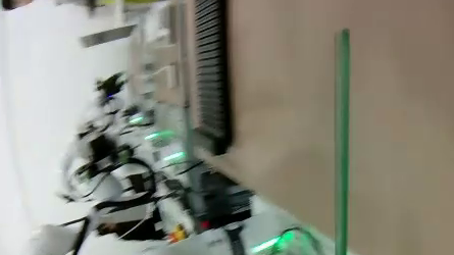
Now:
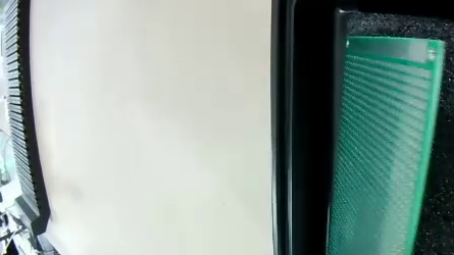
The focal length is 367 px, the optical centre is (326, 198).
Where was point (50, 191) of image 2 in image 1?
[239, 110]
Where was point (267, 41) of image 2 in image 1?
out of view
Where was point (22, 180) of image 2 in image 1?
[204, 110]
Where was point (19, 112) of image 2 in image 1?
[212, 42]
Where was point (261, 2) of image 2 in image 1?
out of view
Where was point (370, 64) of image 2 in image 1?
out of view
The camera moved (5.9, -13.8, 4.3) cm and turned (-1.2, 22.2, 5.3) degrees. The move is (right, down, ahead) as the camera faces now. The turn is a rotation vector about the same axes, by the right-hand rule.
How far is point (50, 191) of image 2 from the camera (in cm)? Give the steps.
Same point in image 1: (239, 110)
Lens distortion: too large to triangulate
Depth ≈ 51.4 cm
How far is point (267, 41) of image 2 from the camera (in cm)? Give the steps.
Same point in image 1: out of view, so can't triangulate
Depth ≈ 18.1 cm
